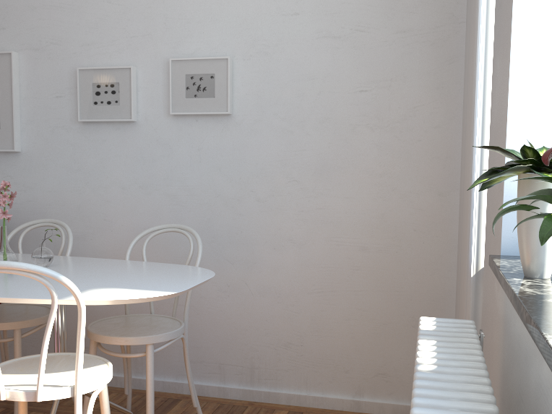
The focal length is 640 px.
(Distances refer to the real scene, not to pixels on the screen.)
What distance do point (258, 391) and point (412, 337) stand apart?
82 centimetres

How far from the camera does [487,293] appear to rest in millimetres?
2239

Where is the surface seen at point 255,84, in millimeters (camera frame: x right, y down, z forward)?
(-101, -592, 3142)

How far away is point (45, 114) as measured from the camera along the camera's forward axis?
11.2ft

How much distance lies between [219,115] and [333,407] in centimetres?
155

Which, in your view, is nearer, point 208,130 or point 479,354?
point 479,354

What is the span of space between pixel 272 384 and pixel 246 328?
0.31 m

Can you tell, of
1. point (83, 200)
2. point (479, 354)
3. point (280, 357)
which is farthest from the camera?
point (83, 200)

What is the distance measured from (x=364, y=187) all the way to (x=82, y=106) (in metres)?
1.50

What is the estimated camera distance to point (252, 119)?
316cm

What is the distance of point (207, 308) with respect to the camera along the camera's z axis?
3.27 metres

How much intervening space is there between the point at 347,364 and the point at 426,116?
1238 mm

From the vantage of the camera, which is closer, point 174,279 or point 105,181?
point 174,279

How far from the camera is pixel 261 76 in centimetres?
313

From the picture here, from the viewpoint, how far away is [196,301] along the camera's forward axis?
3.28m

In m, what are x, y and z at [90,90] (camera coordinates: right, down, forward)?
(-0.95, -0.60, 3.30)

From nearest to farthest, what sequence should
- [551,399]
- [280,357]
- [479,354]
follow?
[551,399]
[479,354]
[280,357]

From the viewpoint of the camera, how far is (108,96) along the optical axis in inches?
129

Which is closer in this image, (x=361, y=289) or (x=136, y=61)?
(x=361, y=289)

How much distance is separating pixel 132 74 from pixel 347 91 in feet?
3.55

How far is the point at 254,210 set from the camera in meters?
3.18

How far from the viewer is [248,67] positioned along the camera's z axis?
3.14m

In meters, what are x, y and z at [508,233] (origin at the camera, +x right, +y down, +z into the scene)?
(0.67, 0.08, 1.86)
